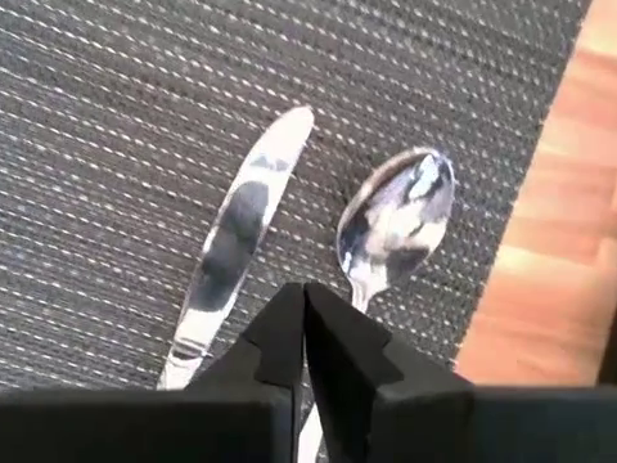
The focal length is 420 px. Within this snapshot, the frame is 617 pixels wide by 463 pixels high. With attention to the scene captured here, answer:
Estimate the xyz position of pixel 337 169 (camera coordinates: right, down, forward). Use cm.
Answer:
(1.1, -2.6, 17.3)

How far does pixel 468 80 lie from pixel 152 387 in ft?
0.60

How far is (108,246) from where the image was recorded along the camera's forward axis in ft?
0.52

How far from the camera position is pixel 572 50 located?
190 mm

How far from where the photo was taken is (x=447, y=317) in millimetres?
189

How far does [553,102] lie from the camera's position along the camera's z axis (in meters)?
0.19

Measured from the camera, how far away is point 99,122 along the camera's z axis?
6.06 inches

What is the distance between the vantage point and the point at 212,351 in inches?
6.65

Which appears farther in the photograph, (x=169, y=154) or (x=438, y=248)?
(x=438, y=248)

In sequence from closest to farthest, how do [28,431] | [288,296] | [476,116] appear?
[28,431] < [288,296] < [476,116]

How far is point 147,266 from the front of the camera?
6.35 inches

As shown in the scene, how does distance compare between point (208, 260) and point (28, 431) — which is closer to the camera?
point (28, 431)

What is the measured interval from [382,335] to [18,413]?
5.8 cm

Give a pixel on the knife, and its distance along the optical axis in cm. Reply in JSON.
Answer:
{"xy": [232, 245], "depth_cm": 16.7}

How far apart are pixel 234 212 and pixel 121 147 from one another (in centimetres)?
5.1

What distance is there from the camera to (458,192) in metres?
0.18

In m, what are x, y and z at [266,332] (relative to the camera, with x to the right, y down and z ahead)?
(-0.008, 0.018, 0.075)

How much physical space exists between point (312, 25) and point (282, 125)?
42mm
